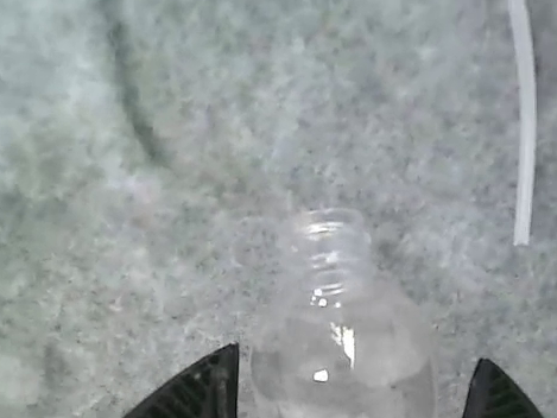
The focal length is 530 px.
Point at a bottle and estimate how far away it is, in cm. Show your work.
Location: (342, 368)
Edges: (256, 396), (433, 382)
Apparent size = sqrt((433 - 256)^2 + (396 - 382)^2) = 178 px
Actual size ≈ 4.9 cm
Depth = focal length * actual size / apparent size = 530 * 4.9 / 178 = 14.6 cm
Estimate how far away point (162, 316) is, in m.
0.141
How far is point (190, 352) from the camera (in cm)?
14.6
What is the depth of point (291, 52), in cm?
11.8
